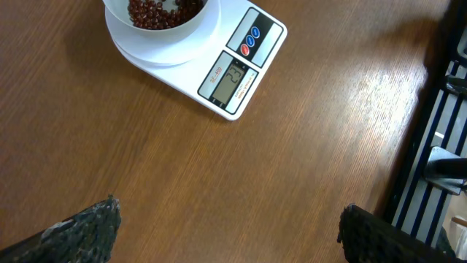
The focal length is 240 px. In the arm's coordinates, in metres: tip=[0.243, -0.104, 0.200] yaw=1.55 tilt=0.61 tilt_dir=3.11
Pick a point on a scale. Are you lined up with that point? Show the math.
Scale: pixel (213, 64)
Going straight down, the gripper lands at: (230, 184)
Offset right in the image ≈ -0.025 m
Offset up in the image ≈ 0.151 m
Image right, in the arm's axes = (cos(yaw), sin(yaw)) = (cos(1.55), sin(1.55)) = (0.021, 1.000)
Image up, in the arm's axes = (-sin(yaw), cos(yaw)) = (-1.000, 0.021)
Move = offset right × image right + offset up × image up = -0.025 × (0.021, 1.000) + 0.151 × (-1.000, 0.021) = (-0.152, -0.022) m
Goal = tip + move = (0.243, -0.104) + (-0.152, -0.022) = (0.091, -0.126) m
Distance to move = √((-0.152)² + (-0.022)²) = 0.154 m
Lined up (within 0.02 m)? 0.154 ≥ 0.02, so no
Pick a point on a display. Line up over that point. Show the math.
Display: pixel (234, 75)
Going straight down, the gripper lands at: (230, 184)
Offset right in the image ≈ 0.002 m
Offset up in the image ≈ 0.138 m
Image right, in the arm's axes = (cos(yaw), sin(yaw)) = (cos(1.55), sin(1.55)) = (0.021, 1.000)
Image up, in the arm's axes = (-sin(yaw), cos(yaw)) = (-1.000, 0.021)
Move = offset right × image right + offset up × image up = 0.002 × (0.021, 1.000) + 0.138 × (-1.000, 0.021) = (-0.138, 0.005) m
Goal = tip + move = (0.243, -0.104) + (-0.138, 0.005) = (0.105, -0.099) m
Distance to move = √((-0.138)² + 0.005²) = 0.138 m
Lined up before moving (within 0.02 m)? 0.138 ≥ 0.02, so no
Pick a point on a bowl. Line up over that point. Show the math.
Bowl: pixel (174, 33)
Going straight down, the gripper lands at: (230, 184)
Offset right in the image ≈ -0.063 m
Offset up in the image ≈ 0.161 m
Image right, in the arm's axes = (cos(yaw), sin(yaw)) = (cos(1.55), sin(1.55)) = (0.021, 1.000)
Image up, in the arm's axes = (-sin(yaw), cos(yaw)) = (-1.000, 0.021)
Move = offset right × image right + offset up × image up = -0.063 × (0.021, 1.000) + 0.161 × (-1.000, 0.021) = (-0.162, -0.060) m
Goal = tip + move = (0.243, -0.104) + (-0.162, -0.060) = (0.081, -0.164) m
Distance to move = √((-0.162)² + (-0.060)²) = 0.173 m
Lined up before moving (within 0.02 m)? 0.173 ≥ 0.02, so no
